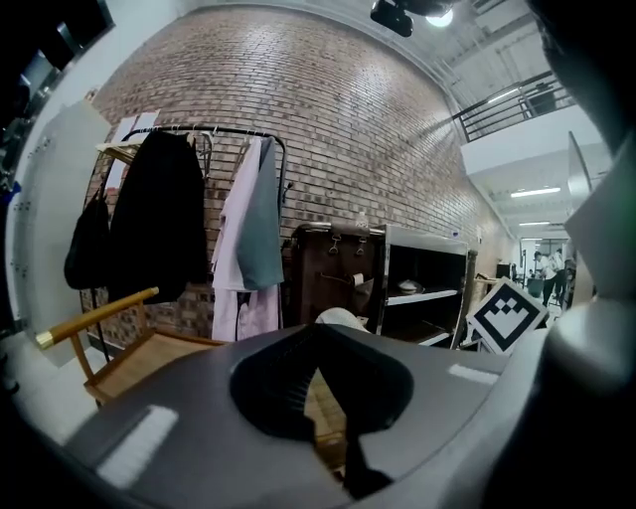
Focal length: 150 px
Comparing how far the surface at (367, 198) and the surface at (416, 204) are from the camera, the nearer is the surface at (367, 198).
In the depth comparison of the surface at (339, 164) and the surface at (441, 221), the closer one is the surface at (339, 164).
The surface at (372, 242) is at a depth of 22.2 inches.
Along the depth axis, the surface at (228, 148) lies beyond the surface at (375, 250) by 6.3 inches.
The direct distance between the surface at (416, 204) and the surface at (228, 148) works out to 63.3 inches.
